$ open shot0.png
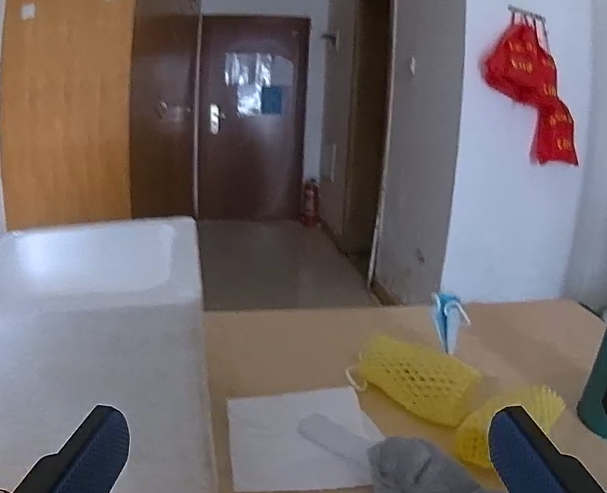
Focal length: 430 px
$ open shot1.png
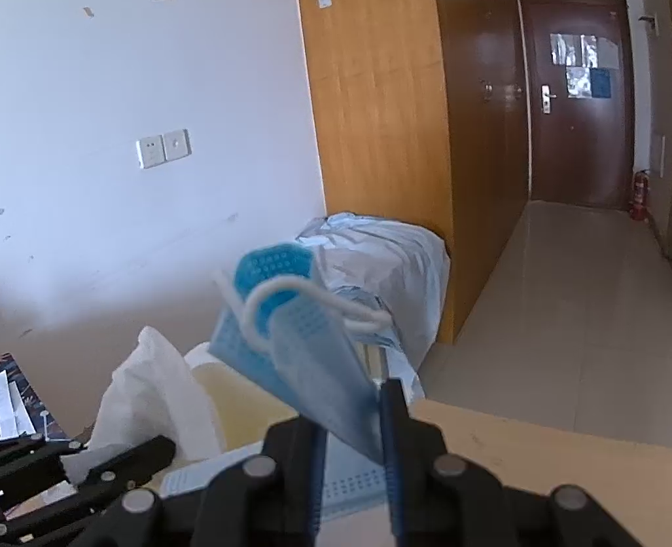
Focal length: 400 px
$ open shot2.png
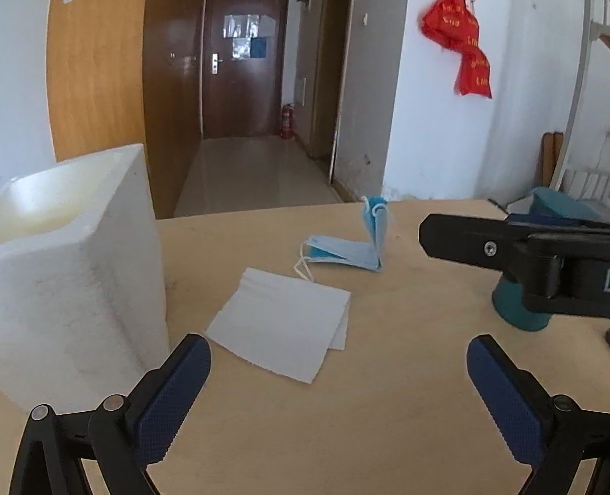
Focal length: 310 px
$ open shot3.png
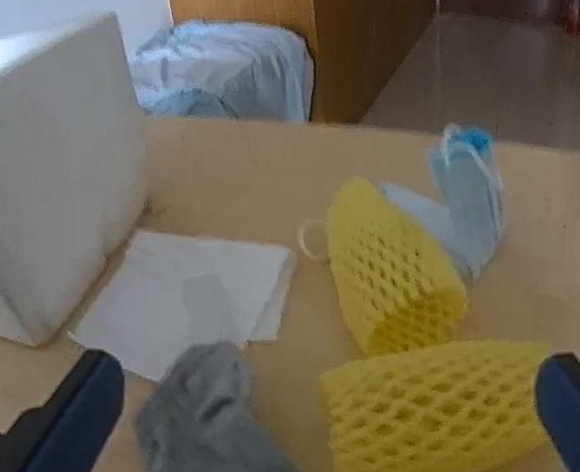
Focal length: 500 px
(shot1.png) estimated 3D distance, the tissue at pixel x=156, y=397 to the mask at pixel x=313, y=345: 13.7 cm
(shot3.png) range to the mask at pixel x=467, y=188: 25.9 cm
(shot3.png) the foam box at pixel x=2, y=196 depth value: 24.4 cm
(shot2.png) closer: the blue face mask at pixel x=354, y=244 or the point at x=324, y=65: the blue face mask at pixel x=354, y=244
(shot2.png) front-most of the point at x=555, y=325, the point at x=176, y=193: the point at x=555, y=325
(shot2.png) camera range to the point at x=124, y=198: 18.4 cm
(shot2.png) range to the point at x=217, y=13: 282.5 cm
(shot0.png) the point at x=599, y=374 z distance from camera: 32.0 cm
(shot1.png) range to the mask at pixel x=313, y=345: 8.8 cm
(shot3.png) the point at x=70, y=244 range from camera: 30.2 cm
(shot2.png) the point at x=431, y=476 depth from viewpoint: 16.3 cm
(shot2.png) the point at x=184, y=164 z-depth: 244.8 cm
